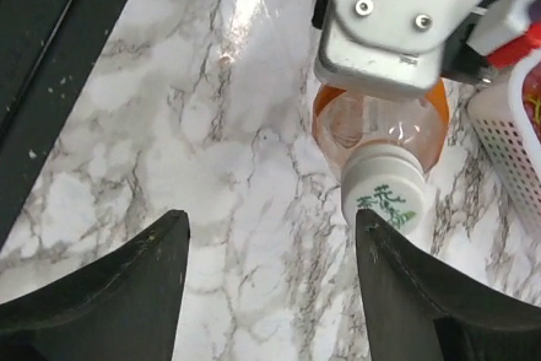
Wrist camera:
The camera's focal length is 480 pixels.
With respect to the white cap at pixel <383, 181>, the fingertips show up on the left side of the frame.
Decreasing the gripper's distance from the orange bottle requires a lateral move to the right.
